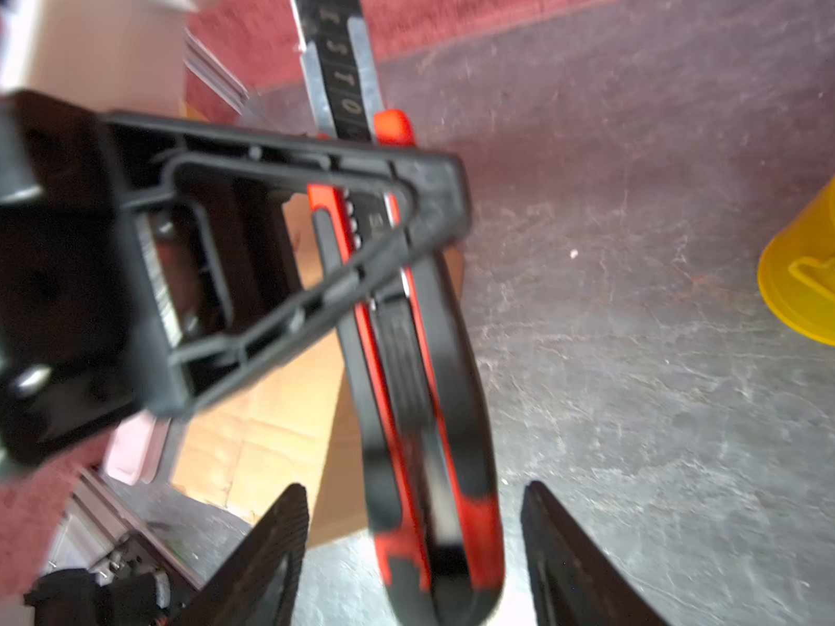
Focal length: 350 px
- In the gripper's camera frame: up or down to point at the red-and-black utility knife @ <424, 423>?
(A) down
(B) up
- (B)
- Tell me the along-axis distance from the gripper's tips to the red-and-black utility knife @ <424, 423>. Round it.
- 1 centimetre
